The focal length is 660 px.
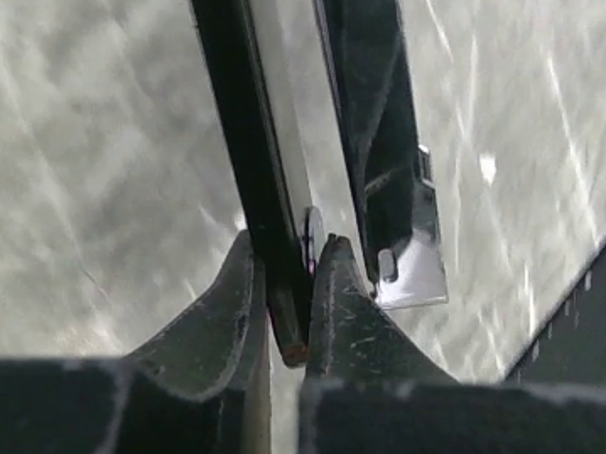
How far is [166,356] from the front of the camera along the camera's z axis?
8.3 centimetres

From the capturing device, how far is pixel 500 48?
26.7 centimetres

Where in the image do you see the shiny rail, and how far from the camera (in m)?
(370,85), 0.120 m

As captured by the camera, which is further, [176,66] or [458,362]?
[458,362]

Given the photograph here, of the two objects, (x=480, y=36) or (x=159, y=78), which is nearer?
(x=159, y=78)

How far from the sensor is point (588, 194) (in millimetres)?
296

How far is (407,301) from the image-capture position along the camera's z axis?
0.500ft

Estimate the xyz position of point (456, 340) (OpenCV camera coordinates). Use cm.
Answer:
(6.4, 4.6, 27.5)

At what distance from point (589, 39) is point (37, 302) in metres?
0.249

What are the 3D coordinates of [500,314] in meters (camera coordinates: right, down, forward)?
(0.085, 0.037, 0.283)

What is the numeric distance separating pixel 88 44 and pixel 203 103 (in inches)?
1.59

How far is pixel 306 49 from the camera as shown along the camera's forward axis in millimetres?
233

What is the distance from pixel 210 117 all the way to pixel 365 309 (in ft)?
0.454

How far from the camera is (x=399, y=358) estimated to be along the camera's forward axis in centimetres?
8.2

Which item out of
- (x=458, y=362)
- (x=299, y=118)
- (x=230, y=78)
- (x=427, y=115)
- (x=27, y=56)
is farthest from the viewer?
(x=458, y=362)

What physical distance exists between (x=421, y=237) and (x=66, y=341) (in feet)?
0.417

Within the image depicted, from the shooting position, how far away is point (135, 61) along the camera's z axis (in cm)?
21.1

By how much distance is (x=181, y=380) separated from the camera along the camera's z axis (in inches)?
2.89
